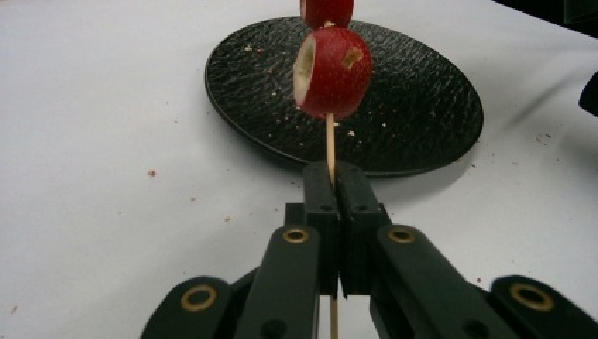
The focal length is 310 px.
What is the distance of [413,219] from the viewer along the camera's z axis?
17.7 centimetres

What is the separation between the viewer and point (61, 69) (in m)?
0.24

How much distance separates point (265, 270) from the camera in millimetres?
60

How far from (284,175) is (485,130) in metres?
0.17

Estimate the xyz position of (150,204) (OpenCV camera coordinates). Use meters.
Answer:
(-0.081, 0.019, 0.166)

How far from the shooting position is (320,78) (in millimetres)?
95

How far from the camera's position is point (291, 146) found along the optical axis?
17.9cm

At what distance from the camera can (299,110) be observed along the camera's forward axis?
0.22m

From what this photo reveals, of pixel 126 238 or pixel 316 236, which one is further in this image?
pixel 126 238

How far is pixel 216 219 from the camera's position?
0.16 m

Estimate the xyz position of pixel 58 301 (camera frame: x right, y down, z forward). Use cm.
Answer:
(-10.2, 5.6, 12.9)

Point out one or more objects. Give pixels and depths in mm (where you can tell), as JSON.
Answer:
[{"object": "black plate", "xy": [425, 106], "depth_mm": 235}, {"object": "thin wooden skewer", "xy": [330, 146]}]

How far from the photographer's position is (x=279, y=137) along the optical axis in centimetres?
18.4

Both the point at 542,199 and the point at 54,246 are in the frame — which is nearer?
the point at 54,246

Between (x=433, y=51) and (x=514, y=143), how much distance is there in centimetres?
10.6

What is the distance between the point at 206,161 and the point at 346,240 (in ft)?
0.44

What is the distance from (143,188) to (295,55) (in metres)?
0.17

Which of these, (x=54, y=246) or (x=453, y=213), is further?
(x=453, y=213)
